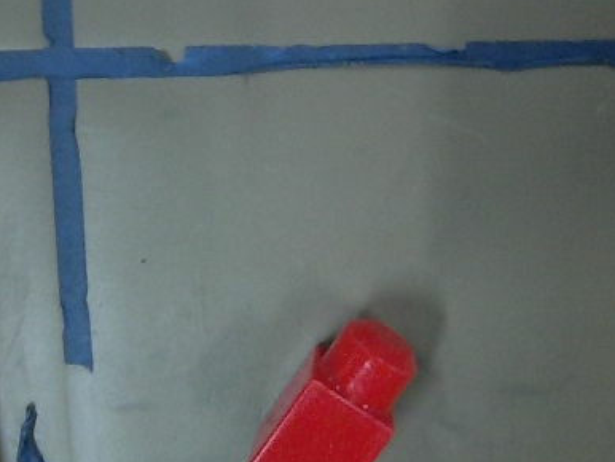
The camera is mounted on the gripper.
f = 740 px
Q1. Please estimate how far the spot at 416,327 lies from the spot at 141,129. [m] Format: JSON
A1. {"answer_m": 0.113}

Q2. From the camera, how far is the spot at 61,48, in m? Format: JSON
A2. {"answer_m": 0.241}

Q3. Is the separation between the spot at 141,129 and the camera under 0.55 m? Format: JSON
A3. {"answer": true}

